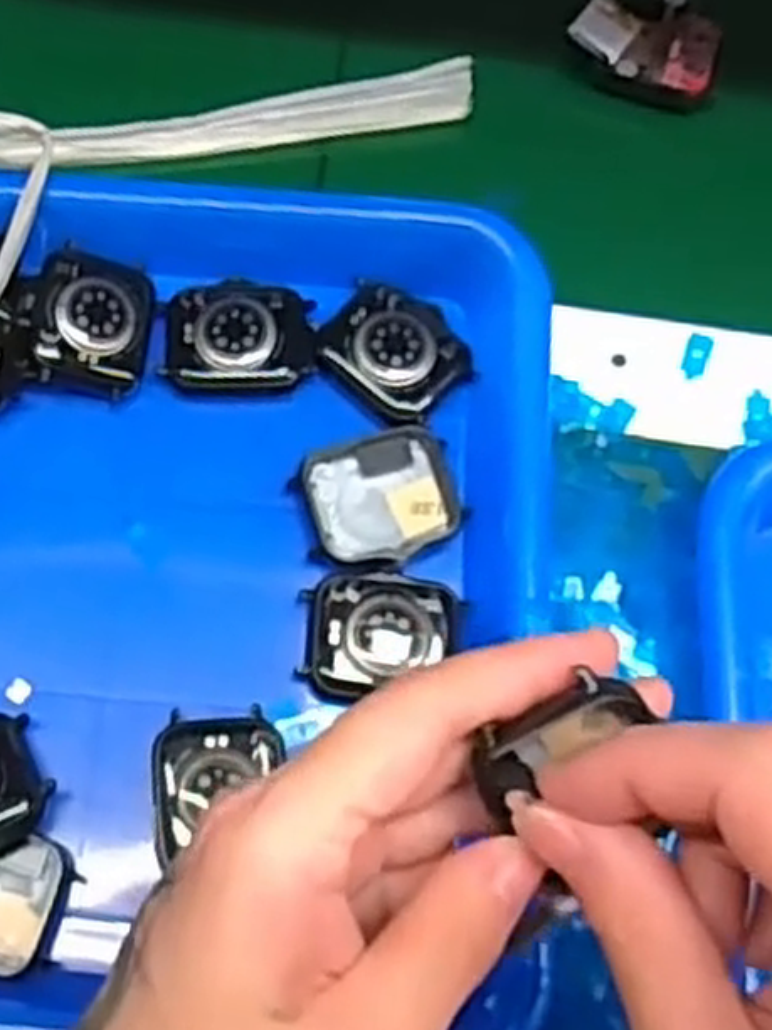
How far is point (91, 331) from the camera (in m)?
0.38
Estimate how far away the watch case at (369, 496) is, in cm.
37.1
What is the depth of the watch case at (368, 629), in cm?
35.6
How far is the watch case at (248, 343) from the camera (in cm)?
38.6
